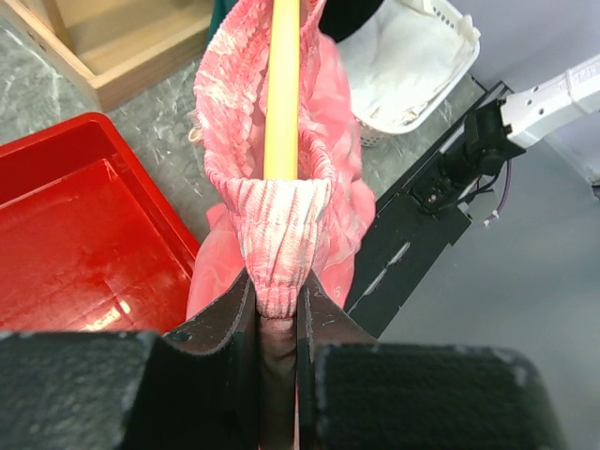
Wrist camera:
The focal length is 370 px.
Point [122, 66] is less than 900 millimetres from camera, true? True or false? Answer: True
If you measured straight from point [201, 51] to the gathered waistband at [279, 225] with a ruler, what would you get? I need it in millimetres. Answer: Around 566 millimetres
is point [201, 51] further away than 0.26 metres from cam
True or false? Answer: True
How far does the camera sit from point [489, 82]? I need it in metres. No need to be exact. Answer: Around 0.77 metres
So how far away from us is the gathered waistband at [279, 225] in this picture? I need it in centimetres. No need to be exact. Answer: Around 10 centimetres
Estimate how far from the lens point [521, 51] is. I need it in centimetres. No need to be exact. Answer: Around 71 centimetres
